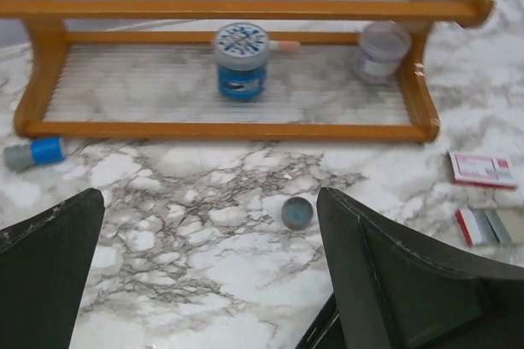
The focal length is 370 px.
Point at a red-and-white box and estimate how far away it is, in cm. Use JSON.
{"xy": [482, 170], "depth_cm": 41.0}
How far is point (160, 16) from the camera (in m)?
0.345
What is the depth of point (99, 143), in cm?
44.8
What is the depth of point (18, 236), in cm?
9.2
